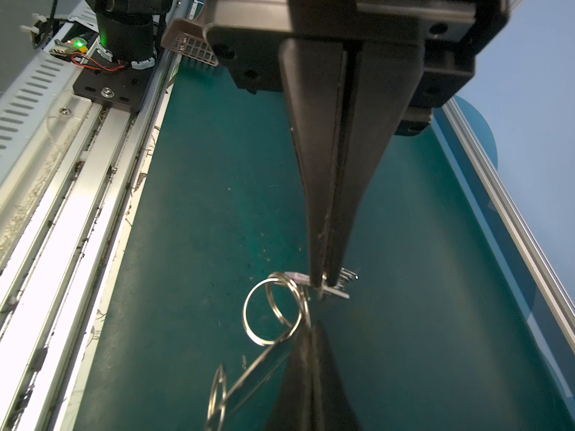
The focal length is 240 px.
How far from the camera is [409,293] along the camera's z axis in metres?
0.38

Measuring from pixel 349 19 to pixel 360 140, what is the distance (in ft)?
0.13

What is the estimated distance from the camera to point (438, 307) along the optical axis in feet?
1.30

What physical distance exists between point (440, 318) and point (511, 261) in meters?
0.29

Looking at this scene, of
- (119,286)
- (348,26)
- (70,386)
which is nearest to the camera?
(348,26)

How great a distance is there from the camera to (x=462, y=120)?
0.61 meters

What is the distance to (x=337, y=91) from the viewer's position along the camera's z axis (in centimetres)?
7.9

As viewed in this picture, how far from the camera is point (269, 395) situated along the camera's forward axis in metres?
0.26

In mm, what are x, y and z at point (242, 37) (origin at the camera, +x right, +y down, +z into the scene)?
(-16, -60, 83)

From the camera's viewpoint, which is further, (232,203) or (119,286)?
(232,203)

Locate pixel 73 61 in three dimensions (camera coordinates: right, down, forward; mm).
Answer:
(-280, -190, 326)

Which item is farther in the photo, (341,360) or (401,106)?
(341,360)

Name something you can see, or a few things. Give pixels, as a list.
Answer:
- keys (337, 293)

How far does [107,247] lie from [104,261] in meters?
0.01

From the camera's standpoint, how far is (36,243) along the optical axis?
24.0cm

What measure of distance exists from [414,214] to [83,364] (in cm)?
51.3

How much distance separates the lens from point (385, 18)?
7.5cm

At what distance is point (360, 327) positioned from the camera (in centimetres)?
32.5
